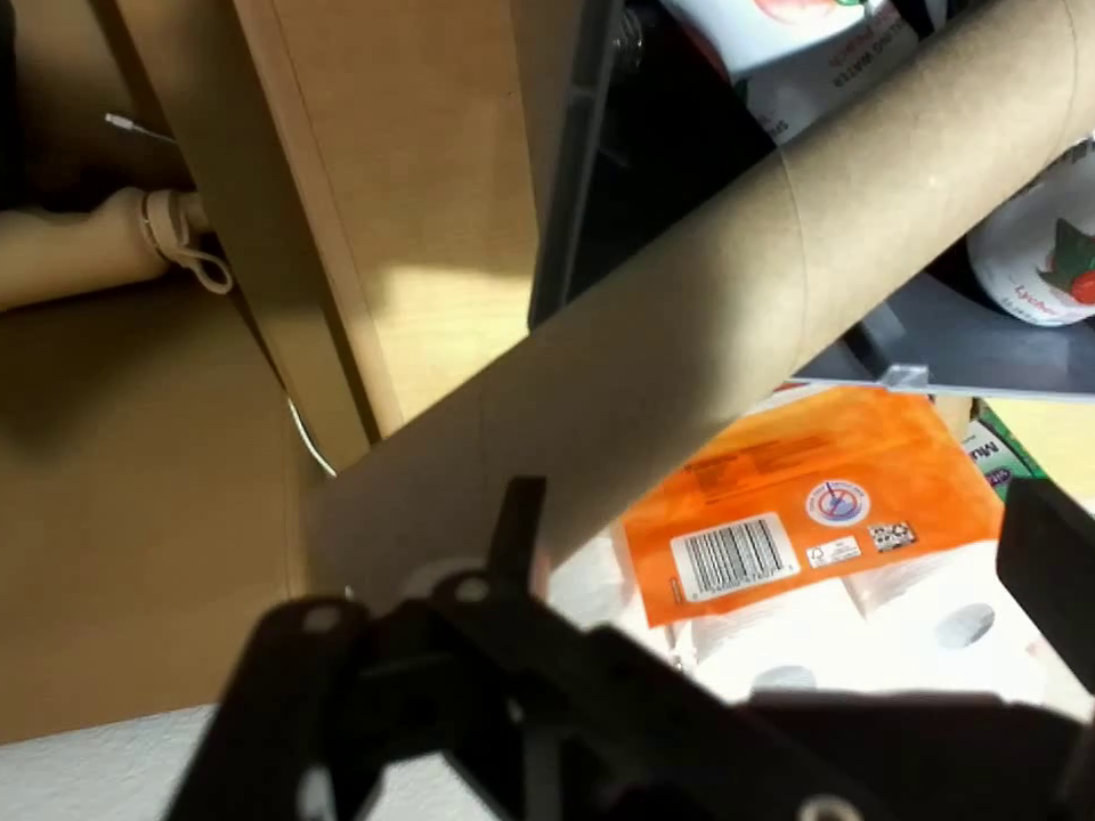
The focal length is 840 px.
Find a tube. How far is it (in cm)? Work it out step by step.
Pixel: (770, 262)
Edge pixels: (681, 222), (792, 372)
Size in the image = sqrt((792 - 681)**2 + (372 - 222)**2) = 187 px
Actual size ~ 4.4 cm
Distance = focal length * actual size / size in the image = 840 * 4.4 / 187 = 19.8 cm
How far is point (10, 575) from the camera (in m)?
0.678
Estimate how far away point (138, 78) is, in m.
0.767
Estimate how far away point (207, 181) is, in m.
0.634
